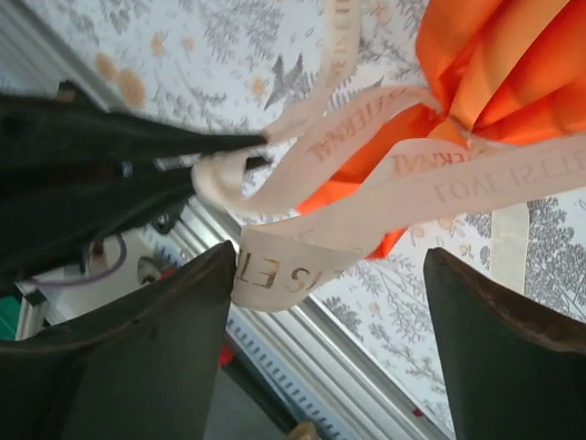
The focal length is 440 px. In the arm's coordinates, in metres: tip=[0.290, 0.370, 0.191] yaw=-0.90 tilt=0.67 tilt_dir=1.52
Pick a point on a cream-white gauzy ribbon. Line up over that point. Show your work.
Cream-white gauzy ribbon: pixel (304, 243)
Spot straight below the gripper: (328, 253)
Offset right in the picture ≈ 0.000 m
Offset up in the picture ≈ 0.011 m
Picture right, in the arm's axes = (cos(yaw), sin(yaw)) = (cos(-0.90), sin(-0.90)) = (0.622, -0.783)
Picture up, in the arm's axes = (-sin(yaw), cos(yaw)) = (0.783, 0.622)
Move = offset right × picture right + offset up × picture up = 0.000 × (0.622, -0.783) + 0.011 × (0.783, 0.622) = (0.009, 0.007) m
Goal = tip + move = (0.290, 0.370) + (0.009, 0.007) = (0.299, 0.377) m
Length of the move = √(0.009² + 0.007²) = 0.011 m
Lined up before the move (within 0.02 m)? 0.011 < 0.02, so yes
